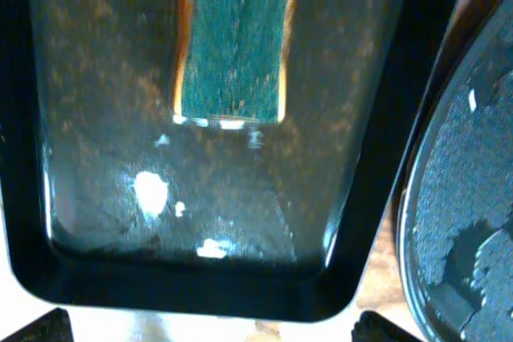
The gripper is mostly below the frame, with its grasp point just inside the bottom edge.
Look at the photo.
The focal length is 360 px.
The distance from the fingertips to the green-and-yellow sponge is 11 centimeters.
